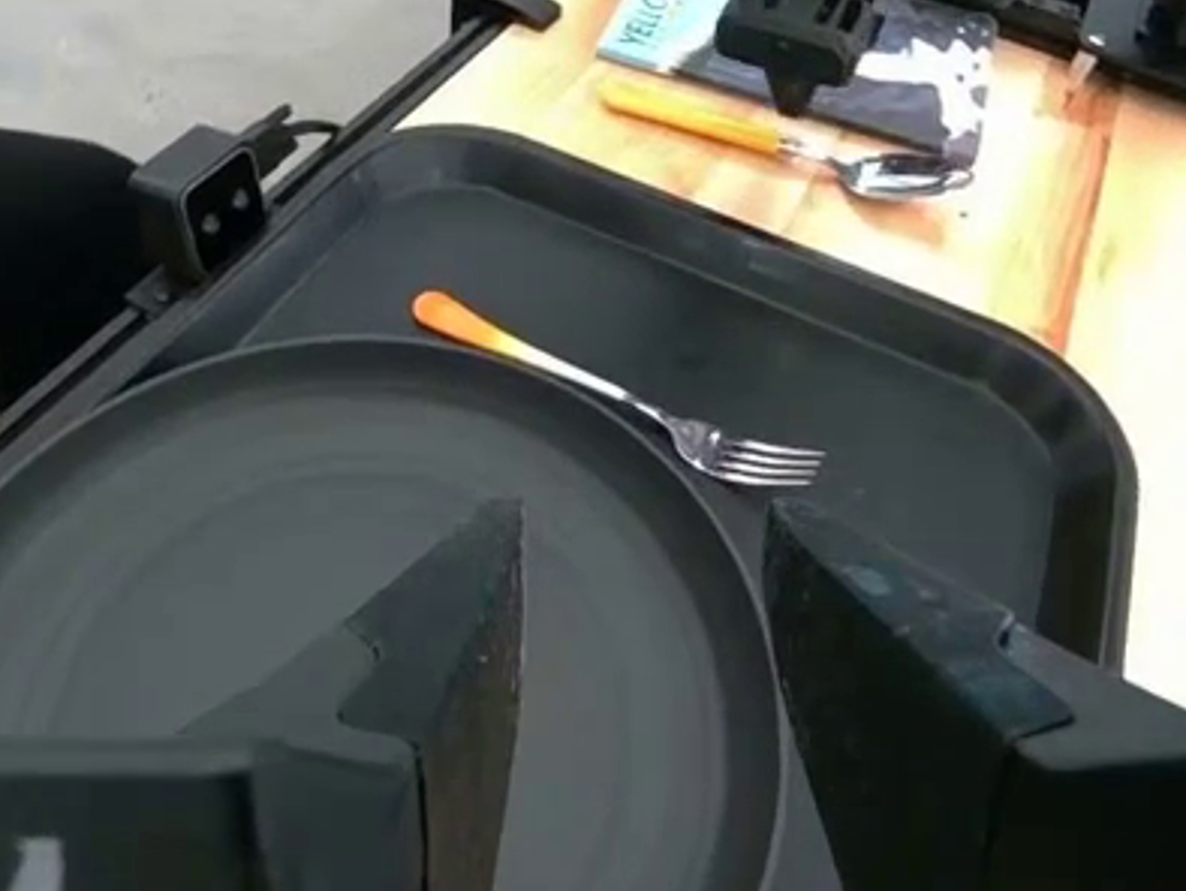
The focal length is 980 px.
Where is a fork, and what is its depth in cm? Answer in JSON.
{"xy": [757, 465], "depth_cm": 37.5}
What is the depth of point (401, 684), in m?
0.064
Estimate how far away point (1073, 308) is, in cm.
45.7
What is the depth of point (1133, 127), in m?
0.565
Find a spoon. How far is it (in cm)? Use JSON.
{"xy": [904, 176], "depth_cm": 49.4}
